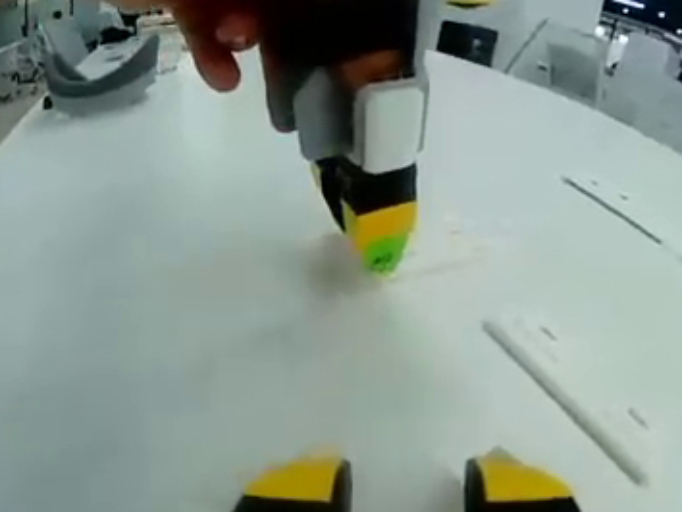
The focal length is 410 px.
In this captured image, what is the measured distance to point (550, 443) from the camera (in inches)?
5.31

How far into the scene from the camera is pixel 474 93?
2.366 ft

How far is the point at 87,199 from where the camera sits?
10.47 inches

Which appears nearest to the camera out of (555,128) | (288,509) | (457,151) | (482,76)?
(288,509)

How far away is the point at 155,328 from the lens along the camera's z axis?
17.4 centimetres

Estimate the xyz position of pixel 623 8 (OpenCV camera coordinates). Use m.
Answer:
(3.876, -3.674, 3.976)

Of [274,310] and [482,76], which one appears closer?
[274,310]

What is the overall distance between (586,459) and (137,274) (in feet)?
0.767

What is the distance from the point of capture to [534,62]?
86.63 inches

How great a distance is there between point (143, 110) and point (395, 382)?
1.534ft

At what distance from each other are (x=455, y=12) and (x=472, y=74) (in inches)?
83.11

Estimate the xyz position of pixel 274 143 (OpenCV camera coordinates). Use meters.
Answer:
(-0.065, -0.106, 0.372)

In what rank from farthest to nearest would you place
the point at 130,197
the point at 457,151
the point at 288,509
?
the point at 457,151
the point at 130,197
the point at 288,509

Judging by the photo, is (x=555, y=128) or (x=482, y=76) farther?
(x=482, y=76)

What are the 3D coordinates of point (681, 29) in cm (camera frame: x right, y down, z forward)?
(458.3, -330.4, 350.6)

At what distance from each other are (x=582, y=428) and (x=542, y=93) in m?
1.042

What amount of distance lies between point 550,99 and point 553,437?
969 millimetres

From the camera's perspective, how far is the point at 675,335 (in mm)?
188

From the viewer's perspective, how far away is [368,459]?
13.1 cm

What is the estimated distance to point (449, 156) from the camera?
38.5cm

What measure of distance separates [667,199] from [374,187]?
480 mm

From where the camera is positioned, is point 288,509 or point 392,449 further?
point 392,449

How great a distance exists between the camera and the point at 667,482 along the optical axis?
0.111m
